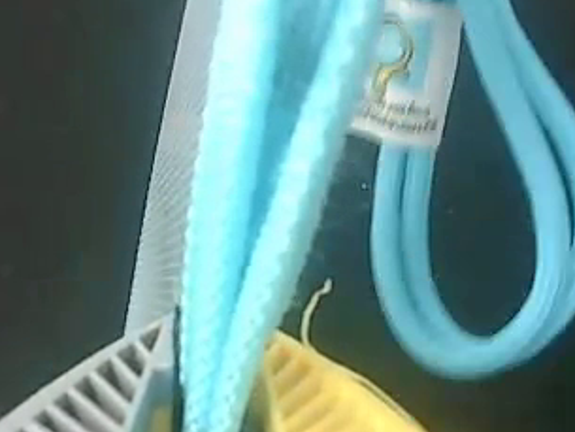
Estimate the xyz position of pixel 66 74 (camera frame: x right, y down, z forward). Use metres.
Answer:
(-0.112, -0.072, 0.431)

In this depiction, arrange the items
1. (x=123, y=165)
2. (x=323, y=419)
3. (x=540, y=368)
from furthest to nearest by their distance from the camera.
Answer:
1. (x=123, y=165)
2. (x=540, y=368)
3. (x=323, y=419)

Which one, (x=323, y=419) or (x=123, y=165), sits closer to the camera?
(x=323, y=419)

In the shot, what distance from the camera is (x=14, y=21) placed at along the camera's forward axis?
1.538 feet

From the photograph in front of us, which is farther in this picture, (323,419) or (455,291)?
(455,291)

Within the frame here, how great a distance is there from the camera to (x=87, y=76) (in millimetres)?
427

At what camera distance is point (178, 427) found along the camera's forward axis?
0.12 meters

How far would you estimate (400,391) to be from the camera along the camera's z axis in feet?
0.96

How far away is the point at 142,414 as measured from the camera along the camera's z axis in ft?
0.35

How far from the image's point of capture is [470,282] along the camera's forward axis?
12.13 inches

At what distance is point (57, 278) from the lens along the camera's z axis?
1.173ft

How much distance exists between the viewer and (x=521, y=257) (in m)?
0.31

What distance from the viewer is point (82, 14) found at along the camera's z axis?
18.04 inches

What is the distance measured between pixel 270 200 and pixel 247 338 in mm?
19

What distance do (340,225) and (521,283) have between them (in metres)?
0.07

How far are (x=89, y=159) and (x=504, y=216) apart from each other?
0.617ft

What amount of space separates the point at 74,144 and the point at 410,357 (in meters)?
0.19

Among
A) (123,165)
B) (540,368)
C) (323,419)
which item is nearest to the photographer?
(323,419)

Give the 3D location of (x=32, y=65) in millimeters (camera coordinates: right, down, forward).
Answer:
(-133, -79, 443)

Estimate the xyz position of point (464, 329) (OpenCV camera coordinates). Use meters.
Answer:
(0.061, 0.039, 0.298)

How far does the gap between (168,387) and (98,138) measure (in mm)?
299

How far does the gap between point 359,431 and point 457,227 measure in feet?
0.74

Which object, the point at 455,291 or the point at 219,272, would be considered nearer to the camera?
the point at 219,272
